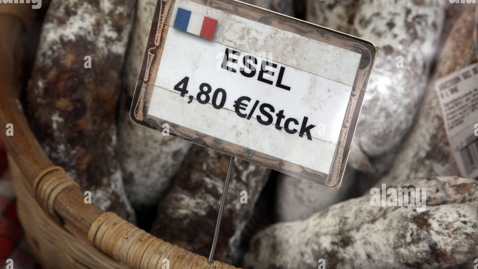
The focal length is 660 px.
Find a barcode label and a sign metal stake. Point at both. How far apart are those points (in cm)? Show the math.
Barcode label: at (469, 119), depth ≈ 34.9 cm
Sign metal stake: at (221, 209), depth ≈ 29.8 cm
Gap in the image plane ≈ 13.5 cm
Depth gap = 34.9 - 29.8 = 5.1 cm
Total distance = √(gap in the image plane² + depth gap²) = √(13.5² + 5.1²) = 14.4 cm
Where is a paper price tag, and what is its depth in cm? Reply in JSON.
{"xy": [252, 84], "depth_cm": 28.5}
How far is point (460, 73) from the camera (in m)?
0.354
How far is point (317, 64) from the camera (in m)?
0.283
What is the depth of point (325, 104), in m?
0.284
